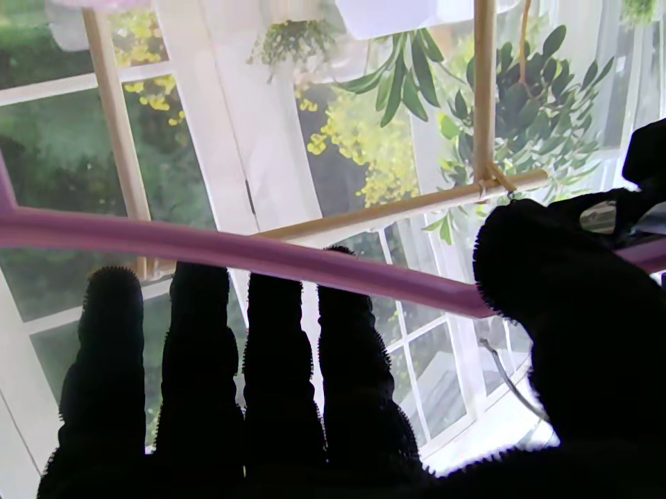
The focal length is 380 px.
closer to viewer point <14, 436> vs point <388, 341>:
point <14, 436>
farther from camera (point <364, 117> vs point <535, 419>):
point <535, 419>
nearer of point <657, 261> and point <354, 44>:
point <657, 261>
